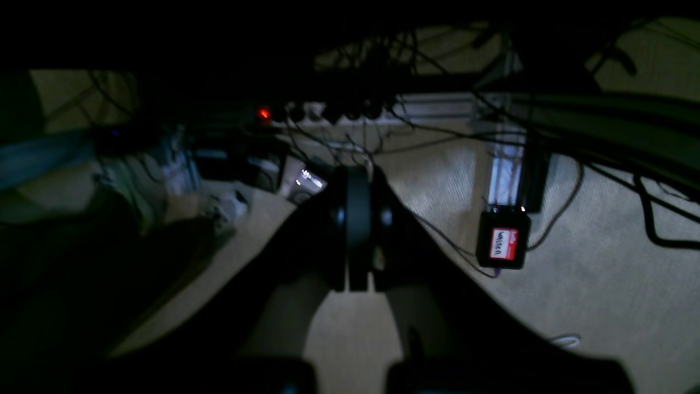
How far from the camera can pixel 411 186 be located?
774 millimetres

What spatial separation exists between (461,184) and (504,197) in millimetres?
103

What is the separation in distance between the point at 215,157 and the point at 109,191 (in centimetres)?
36.7

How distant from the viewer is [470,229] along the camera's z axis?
0.774 m

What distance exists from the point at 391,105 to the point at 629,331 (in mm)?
912

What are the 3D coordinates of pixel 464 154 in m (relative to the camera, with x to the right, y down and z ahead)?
(0.262, -0.112, 0.721)

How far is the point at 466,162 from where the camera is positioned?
72.6cm

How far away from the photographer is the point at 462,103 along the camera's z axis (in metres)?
0.614

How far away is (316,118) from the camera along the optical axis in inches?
25.58

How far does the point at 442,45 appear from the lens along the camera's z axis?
61.0 cm

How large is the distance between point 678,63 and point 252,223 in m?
1.129

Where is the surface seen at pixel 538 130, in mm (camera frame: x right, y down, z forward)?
(282, -108, 458)

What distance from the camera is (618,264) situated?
30.53 inches

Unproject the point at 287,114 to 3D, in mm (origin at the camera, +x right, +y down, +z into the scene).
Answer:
(-150, -188, 655)

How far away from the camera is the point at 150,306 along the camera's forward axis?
2.107 ft

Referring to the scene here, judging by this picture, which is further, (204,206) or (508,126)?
(204,206)

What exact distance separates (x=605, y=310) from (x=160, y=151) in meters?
1.302

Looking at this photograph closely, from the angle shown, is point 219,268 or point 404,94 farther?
point 219,268

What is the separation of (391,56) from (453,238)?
475 mm

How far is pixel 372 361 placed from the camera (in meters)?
0.961
